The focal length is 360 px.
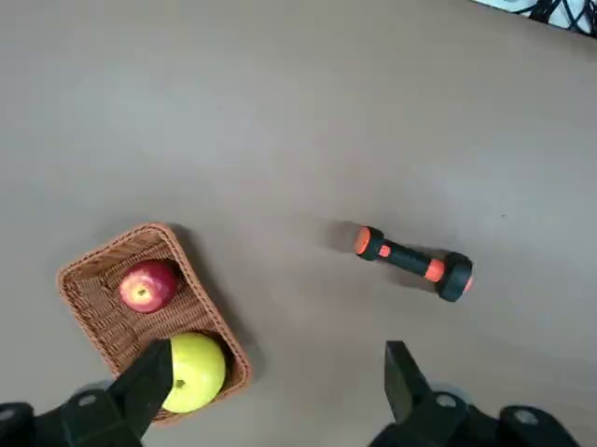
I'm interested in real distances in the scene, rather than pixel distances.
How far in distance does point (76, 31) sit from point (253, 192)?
0.35 meters

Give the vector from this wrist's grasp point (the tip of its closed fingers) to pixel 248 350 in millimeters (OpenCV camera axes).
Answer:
(-79, 156, 455)

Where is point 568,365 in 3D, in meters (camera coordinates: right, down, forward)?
(0.466, 0.238, 0.623)

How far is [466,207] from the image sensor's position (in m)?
0.58

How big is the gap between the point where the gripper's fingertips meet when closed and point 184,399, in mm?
439

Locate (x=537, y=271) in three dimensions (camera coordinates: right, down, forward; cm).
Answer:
(39.7, 7.2, 59.9)

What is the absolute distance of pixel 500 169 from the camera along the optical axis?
1.889ft

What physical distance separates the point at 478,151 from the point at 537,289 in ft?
0.84

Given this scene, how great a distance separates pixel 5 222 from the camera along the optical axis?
572 millimetres

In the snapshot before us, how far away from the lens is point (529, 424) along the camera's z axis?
8.6 cm

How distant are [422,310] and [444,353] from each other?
0.290 ft

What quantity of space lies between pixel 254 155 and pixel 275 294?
0.752 ft

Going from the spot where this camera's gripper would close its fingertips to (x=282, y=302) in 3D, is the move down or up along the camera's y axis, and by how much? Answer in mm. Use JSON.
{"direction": "down", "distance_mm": 72}

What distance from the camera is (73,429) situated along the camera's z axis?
0.08 metres

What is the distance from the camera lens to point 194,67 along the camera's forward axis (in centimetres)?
54.5

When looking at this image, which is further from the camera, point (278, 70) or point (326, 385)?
point (326, 385)

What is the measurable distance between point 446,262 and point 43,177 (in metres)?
0.64

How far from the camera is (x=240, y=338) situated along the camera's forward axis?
0.61 m

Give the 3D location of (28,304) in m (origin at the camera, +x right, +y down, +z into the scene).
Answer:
(-0.447, 0.126, 0.590)

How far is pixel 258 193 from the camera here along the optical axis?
575 mm

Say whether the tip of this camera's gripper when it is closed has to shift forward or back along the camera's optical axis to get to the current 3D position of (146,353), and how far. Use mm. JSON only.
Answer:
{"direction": "back", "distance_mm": 33}

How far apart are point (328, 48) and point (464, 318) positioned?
1.611 feet

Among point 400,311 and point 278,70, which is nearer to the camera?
point 278,70

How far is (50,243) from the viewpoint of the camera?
577mm

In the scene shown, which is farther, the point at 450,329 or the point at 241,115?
the point at 450,329
